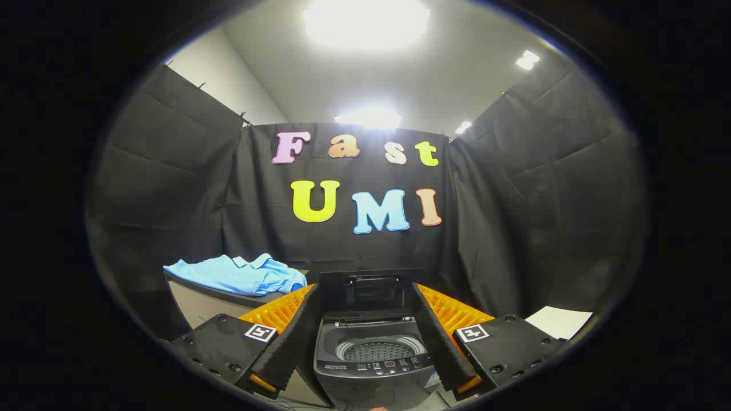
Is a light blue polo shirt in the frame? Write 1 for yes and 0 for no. 1
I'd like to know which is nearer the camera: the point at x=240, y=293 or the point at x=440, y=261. the point at x=240, y=293
